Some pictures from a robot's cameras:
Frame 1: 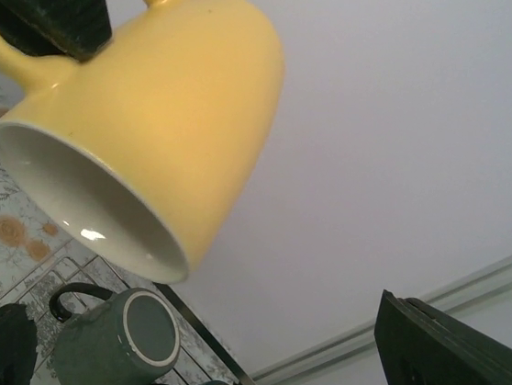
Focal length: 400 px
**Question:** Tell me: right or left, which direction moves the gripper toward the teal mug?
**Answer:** left

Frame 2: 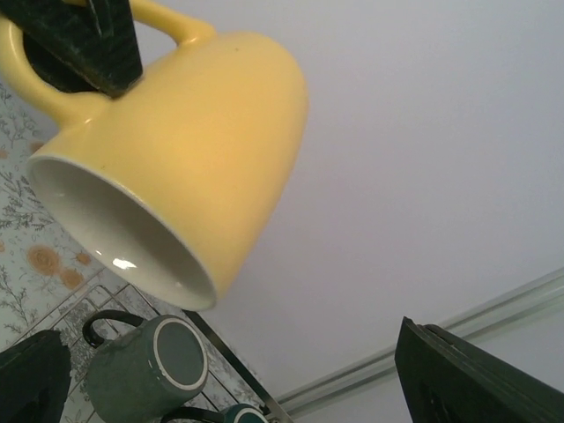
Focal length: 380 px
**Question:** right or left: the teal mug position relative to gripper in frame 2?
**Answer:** left

